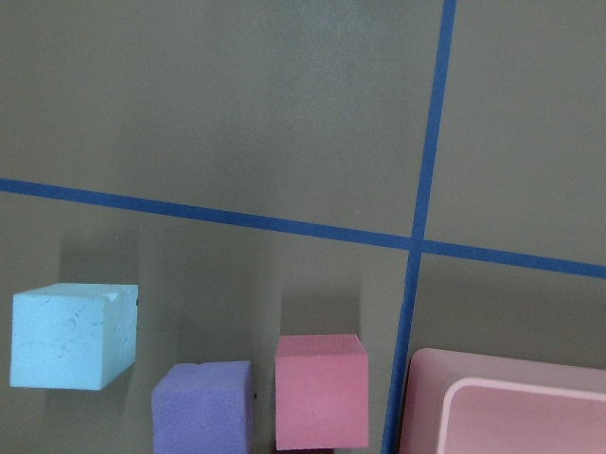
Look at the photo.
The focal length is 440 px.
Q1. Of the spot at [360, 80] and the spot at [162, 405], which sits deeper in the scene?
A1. The spot at [360, 80]

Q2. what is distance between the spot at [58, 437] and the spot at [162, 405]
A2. Approx. 4.7 inches

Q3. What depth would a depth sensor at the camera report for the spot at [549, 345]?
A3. Approx. 13.6 inches

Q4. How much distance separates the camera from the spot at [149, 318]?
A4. Approx. 13.3 inches

